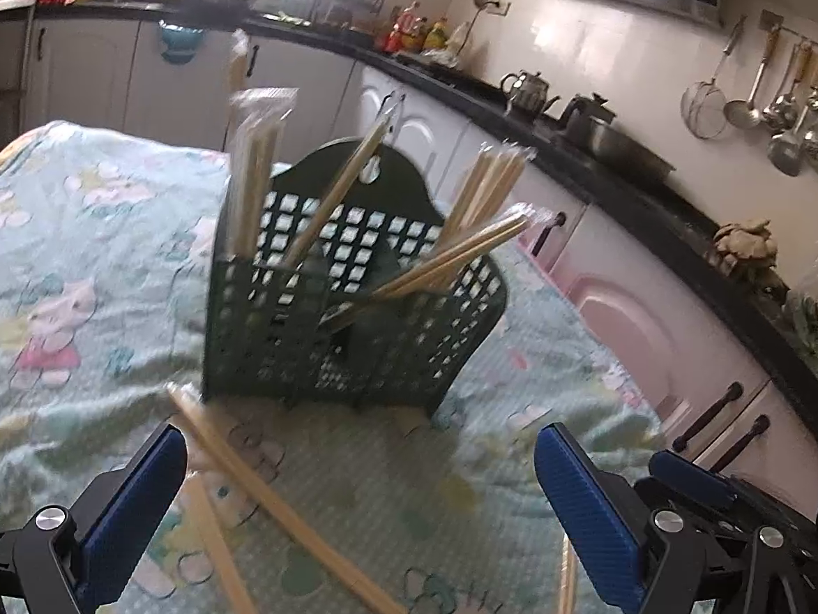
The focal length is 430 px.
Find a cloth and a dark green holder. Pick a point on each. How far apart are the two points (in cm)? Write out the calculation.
Cloth: pixel (31, 225), depth ≈ 32.1 cm
Dark green holder: pixel (267, 345), depth ≈ 24.7 cm
Difference across the image ≈ 28.2 cm
Depth difference = 32.1 − 24.7 = 7.4 cm
Total distance = √(difference across the image² + depth difference²) = √(28.2² + 7.4²) = 29.2 cm
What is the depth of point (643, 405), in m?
0.390
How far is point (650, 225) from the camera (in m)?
0.472
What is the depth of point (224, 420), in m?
0.252
